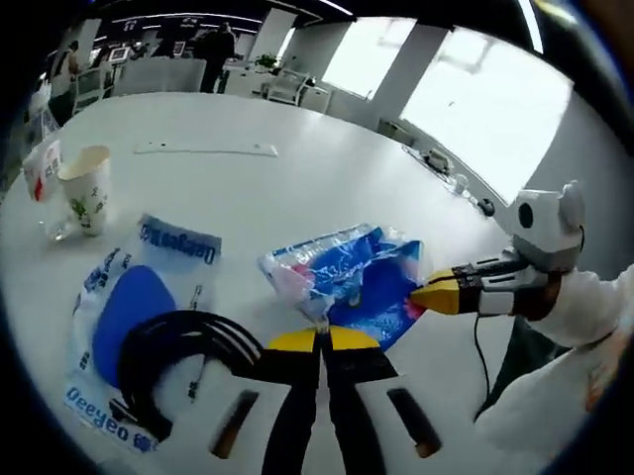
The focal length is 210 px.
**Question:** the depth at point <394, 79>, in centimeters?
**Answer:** About 221.5 centimeters.

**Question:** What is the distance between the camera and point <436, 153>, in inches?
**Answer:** Around 48.7 inches.

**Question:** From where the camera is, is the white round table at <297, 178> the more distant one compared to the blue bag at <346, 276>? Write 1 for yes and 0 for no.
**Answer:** 1

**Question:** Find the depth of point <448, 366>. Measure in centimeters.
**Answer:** The depth is 19.1 centimeters.

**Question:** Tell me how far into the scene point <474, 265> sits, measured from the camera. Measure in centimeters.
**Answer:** 16.8 centimeters from the camera.

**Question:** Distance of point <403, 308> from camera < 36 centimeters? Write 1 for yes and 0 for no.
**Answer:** 1

